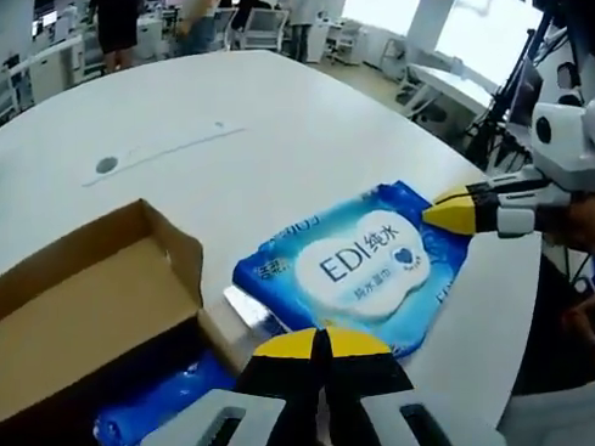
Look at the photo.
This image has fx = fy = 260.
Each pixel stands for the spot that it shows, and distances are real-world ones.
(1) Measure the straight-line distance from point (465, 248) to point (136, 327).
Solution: 249 mm
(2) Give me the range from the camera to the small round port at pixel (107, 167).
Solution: 310 mm
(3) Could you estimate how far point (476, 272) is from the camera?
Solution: 295 mm
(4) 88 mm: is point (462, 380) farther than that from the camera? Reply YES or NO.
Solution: YES
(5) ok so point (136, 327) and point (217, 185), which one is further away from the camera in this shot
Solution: point (217, 185)
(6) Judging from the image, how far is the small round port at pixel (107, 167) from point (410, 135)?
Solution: 624 mm
